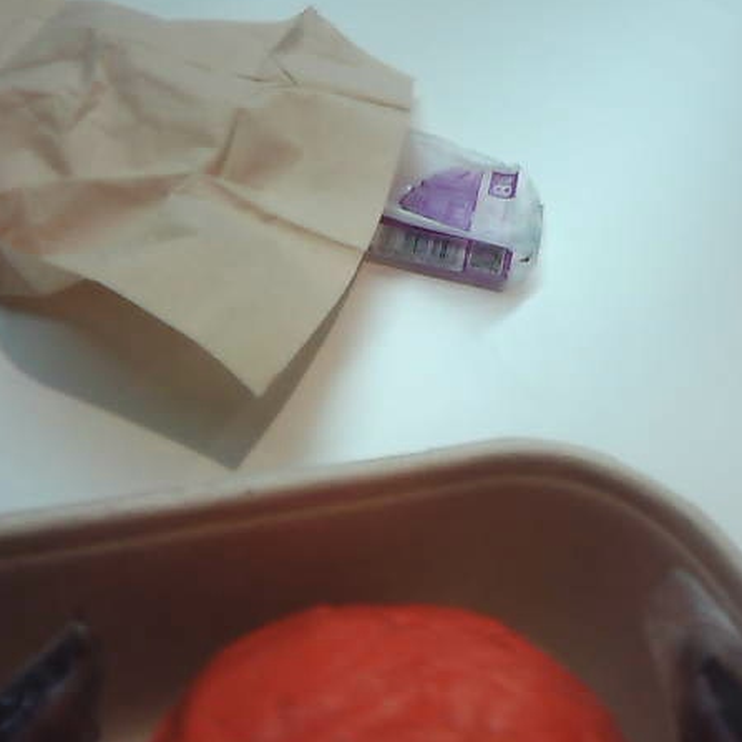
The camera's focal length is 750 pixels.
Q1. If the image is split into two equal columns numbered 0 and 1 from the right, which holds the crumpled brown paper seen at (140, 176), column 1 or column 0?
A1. column 1

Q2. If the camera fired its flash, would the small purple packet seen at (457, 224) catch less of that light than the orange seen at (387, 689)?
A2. yes

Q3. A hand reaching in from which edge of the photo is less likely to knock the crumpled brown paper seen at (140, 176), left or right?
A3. right

